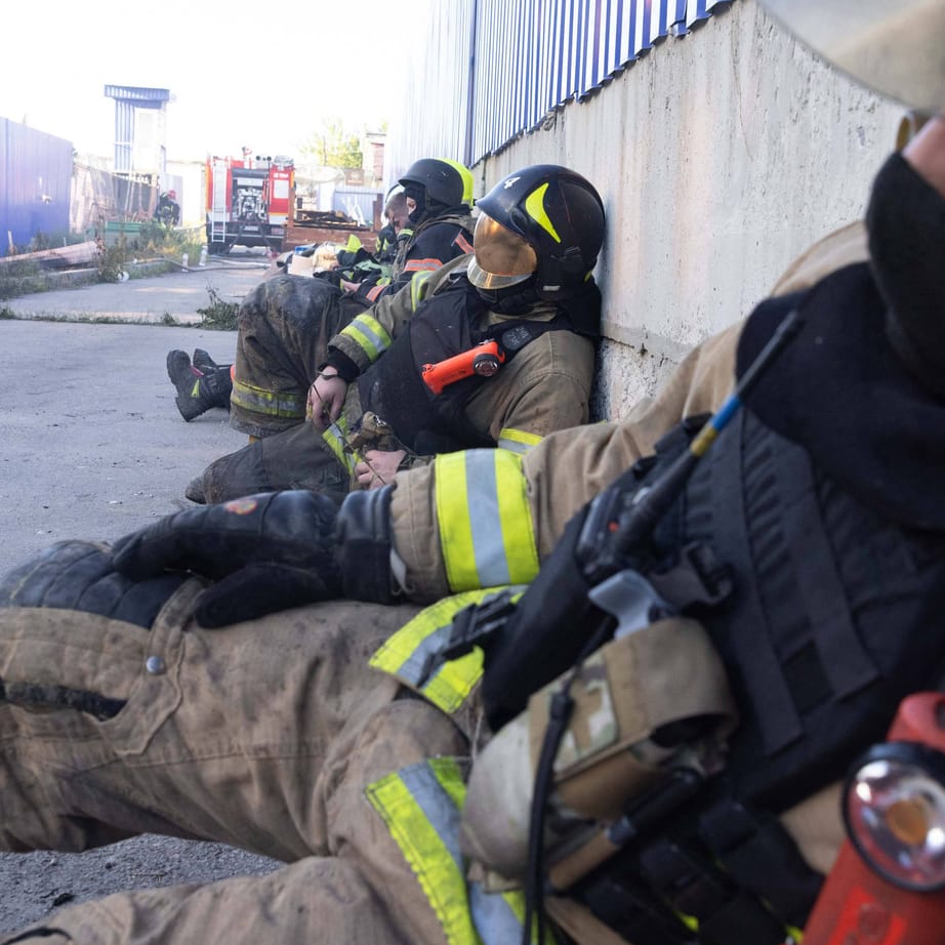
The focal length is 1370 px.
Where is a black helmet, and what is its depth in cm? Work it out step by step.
Position in the image: (541, 230)
Endpoints: (470, 279), (597, 189)
Size in pixels = √((597 - 470)² + (279 - 189)²) = 156 px
Real size ≈ 28.3 cm
Depth = focal length · real size / size in pixels = 1370 · 28.3 / 156 = 248.5 cm
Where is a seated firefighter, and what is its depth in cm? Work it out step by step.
Position in the image: (449, 355)
Endpoints: (197, 500), (602, 236)
Size in pixels = √((602 - 197)² + (500 - 236)²) = 483 px
Real size ≈ 90.0 cm
Depth = focal length · real size / size in pixels = 1370 · 90.0 / 483 = 255.3 cm
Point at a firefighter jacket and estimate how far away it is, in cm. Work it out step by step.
Position in the image: (563, 468)
Endpoints: (405, 567), (862, 259)
Size in pixels = √((862 - 405)² + (567 - 259)²) = 551 px
Real size ≈ 51.5 cm
Depth = focal length · real size / size in pixels = 1370 · 51.5 / 551 = 128.0 cm
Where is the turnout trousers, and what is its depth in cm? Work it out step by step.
Position in the image: (283, 351)
Endpoints: (246, 433), (313, 279)
Size in pixels = √((313 - 246)² + (433 - 279)²) = 168 px
Real size ≈ 40.9 cm
Depth = focal length · real size / size in pixels = 1370 · 40.9 / 168 = 333.5 cm
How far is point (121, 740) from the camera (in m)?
1.168
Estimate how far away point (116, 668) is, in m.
1.184
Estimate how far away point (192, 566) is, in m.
1.275
